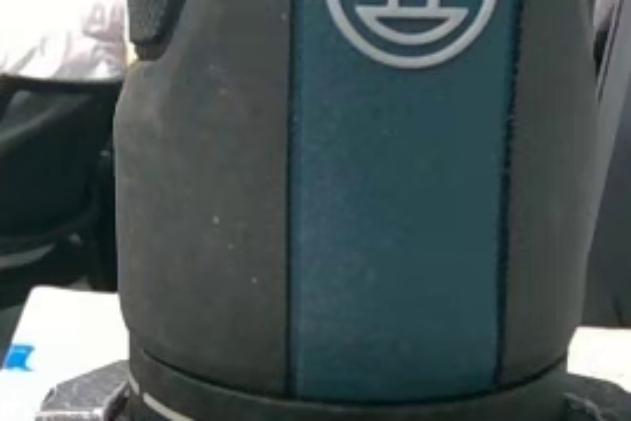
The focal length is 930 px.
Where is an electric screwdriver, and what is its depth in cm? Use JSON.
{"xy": [356, 170], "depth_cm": 6.5}
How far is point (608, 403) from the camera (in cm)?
7.9
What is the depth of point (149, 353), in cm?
7.6
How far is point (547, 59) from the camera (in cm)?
6.6
